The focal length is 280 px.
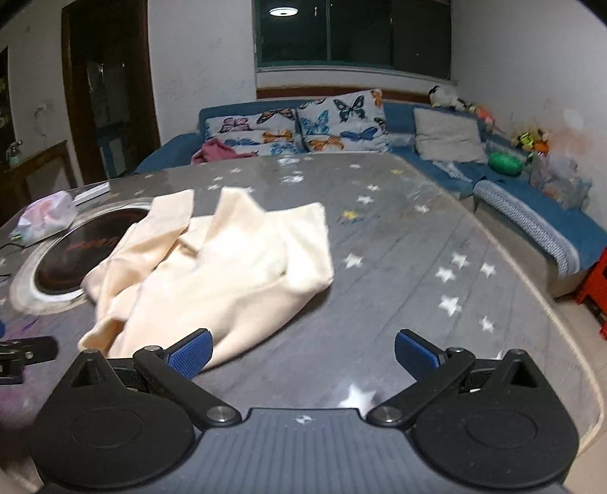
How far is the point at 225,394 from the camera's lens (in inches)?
6.85

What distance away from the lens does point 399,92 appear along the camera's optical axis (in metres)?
1.973

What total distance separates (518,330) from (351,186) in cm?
34.0

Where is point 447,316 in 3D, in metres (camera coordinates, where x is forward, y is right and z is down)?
(0.223, 0.126, 0.047)

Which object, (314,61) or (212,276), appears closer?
(212,276)

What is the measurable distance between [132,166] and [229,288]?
12.357ft

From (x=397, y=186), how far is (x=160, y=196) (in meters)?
0.430

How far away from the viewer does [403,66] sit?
221.1 centimetres

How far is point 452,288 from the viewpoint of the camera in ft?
0.826

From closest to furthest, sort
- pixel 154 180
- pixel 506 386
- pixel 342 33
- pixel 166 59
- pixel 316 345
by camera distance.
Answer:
1. pixel 506 386
2. pixel 316 345
3. pixel 154 180
4. pixel 166 59
5. pixel 342 33

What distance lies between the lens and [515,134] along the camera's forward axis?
1630 millimetres

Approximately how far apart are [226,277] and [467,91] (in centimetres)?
303.3

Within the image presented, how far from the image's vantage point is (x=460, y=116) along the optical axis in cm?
173.1

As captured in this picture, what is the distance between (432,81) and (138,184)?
112.10 inches

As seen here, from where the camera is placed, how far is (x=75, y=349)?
0.630 feet

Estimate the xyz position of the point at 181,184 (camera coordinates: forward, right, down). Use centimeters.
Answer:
(50.4, -23.8, -15.4)

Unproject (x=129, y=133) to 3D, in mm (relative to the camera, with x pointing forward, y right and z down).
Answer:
(2859, -2236, -1675)

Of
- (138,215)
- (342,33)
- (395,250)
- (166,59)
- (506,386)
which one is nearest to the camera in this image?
(506,386)

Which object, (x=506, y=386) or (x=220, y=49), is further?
(x=220, y=49)

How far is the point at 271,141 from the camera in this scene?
1.659 metres

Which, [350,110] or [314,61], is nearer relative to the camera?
[350,110]

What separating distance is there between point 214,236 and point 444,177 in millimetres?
1561

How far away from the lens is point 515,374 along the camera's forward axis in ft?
0.225
